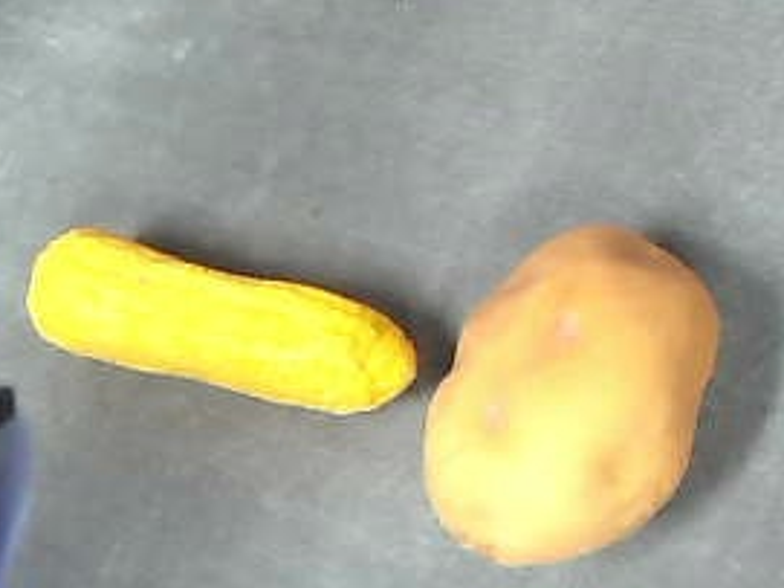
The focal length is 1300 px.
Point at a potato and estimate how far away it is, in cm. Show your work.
Location: (562, 418)
Edges: (505, 564), (642, 239)
Span in pixels = √((642 − 505)² + (564 − 239)²) = 353 px
True span ≈ 8.9 cm
Distance from the camera = focal length × true span ÷ span in pixels = 1300 × 8.9 ÷ 353 = 32.8 cm
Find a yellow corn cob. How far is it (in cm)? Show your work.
Location: (120, 302)
Edges: (209, 379), (236, 276)
Span in pixels = √((236 − 209)² + (379 − 276)²) = 106 px
True span ≈ 3.1 cm
Distance from the camera = focal length × true span ÷ span in pixels = 1300 × 3.1 ÷ 106 = 38.0 cm
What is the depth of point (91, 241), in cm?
40.7
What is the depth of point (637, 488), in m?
0.314
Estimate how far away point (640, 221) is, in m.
0.386
